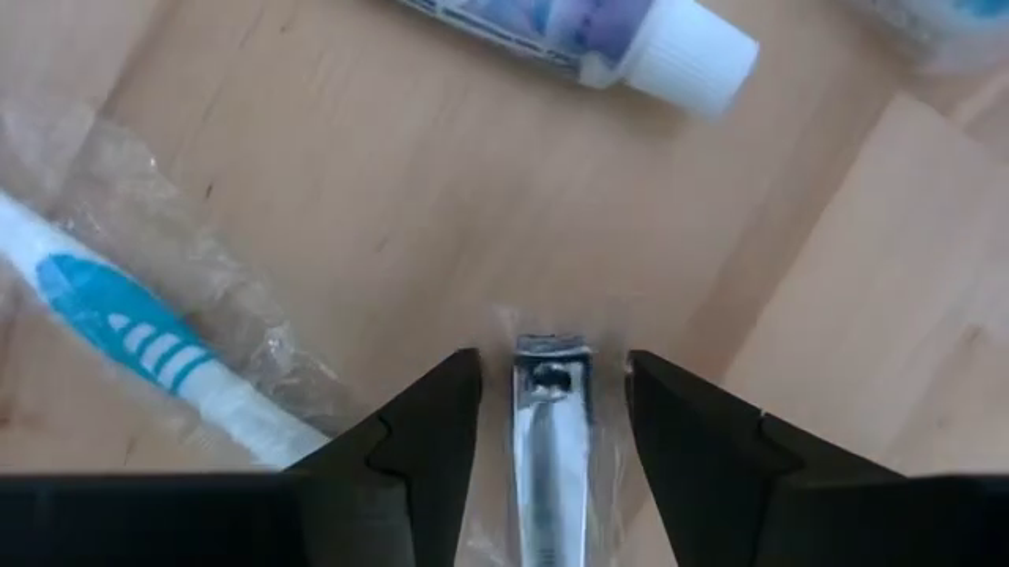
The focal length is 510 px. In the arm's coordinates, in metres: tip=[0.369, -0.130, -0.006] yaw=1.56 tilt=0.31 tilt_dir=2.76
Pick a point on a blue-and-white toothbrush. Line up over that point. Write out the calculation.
Blue-and-white toothbrush: pixel (119, 323)
Spot straight below the gripper: (555, 377)
Error right in the picture ≈ -0.082 m
Error up in the picture ≈ 0.014 m
Picture right, in the arm's axes = (cos(yaw), sin(yaw)) = (cos(1.56), sin(1.56)) = (0.011, 1.000)
Picture up, in the arm's axes = (-sin(yaw), cos(yaw)) = (-1.000, 0.011)
Move = error right · picture right + error up · picture up = -0.082 · (0.011, 1.000) + 0.014 · (-1.000, 0.011) = (-0.015, -0.082) m
New position = tip + move = (0.369, -0.130) + (-0.015, -0.082) = (0.354, -0.212) m
Distance to move = √((-0.015)² + (-0.082)²) = 0.083 m
Lined up before the move (within 0.02 m)? 0.083 ≥ 0.02, so no
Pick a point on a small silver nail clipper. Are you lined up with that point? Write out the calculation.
Small silver nail clipper: pixel (546, 459)
Spot straight below the gripper: (555, 377)
Error right in the picture ≈ -0.003 m
Error up in the picture ≈ -0.017 m
Picture right, in the arm's axes = (cos(yaw), sin(yaw)) = (cos(1.56), sin(1.56)) = (0.011, 1.000)
Picture up, in the arm's axes = (-sin(yaw), cos(yaw)) = (-1.000, 0.011)
Move = error right · picture right + error up · picture up = -0.003 · (0.011, 1.000) + (-0.017) · (-1.000, 0.011) = (0.017, -0.003) m
New position = tip + move = (0.369, -0.130) + (0.017, -0.003) = (0.386, -0.133) m
Distance to move = √(0.017² + (-0.003)²) = 0.017 m
Lined up (within 0.02 m)? 0.017 < 0.02, so yes
